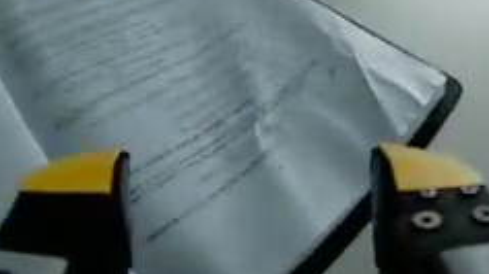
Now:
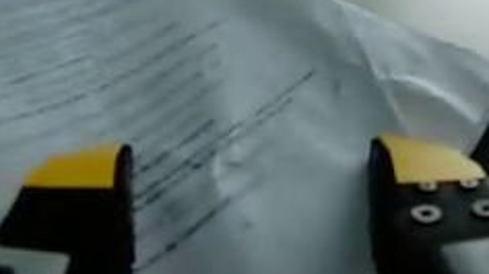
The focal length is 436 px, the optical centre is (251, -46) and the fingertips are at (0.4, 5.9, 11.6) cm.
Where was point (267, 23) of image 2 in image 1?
[279, 24]
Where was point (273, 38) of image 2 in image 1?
[283, 35]
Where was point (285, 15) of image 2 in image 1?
[293, 18]
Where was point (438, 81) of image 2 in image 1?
[402, 76]
